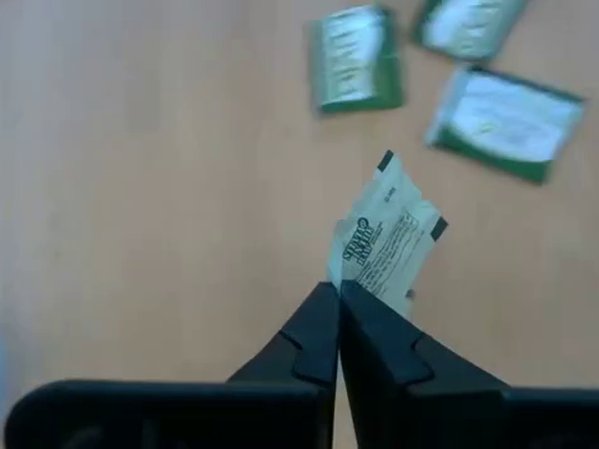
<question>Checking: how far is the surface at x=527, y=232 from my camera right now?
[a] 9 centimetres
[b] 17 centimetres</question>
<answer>b</answer>
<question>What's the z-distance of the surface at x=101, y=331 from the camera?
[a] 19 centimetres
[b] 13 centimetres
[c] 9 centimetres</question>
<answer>a</answer>
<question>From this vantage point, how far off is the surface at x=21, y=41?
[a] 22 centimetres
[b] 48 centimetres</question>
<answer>a</answer>
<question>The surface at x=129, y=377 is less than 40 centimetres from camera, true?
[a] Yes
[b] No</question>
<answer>a</answer>
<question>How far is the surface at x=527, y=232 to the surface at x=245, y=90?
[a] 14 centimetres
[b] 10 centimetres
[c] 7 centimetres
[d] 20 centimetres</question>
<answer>a</answer>
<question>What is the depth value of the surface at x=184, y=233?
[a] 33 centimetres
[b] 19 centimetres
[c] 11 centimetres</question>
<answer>b</answer>
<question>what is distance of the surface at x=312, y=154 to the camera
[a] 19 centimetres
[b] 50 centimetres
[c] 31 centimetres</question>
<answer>a</answer>
